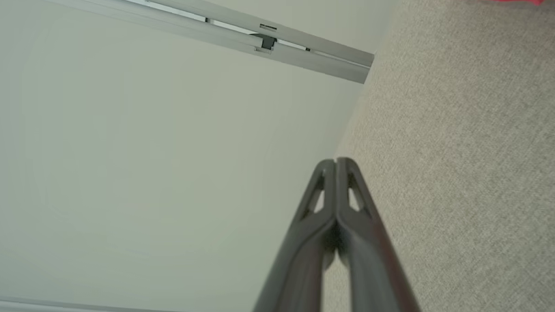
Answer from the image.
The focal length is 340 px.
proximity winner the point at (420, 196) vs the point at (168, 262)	point at (420, 196)
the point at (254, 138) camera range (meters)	0.754
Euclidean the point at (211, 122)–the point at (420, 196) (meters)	0.557
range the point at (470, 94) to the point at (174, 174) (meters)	0.704
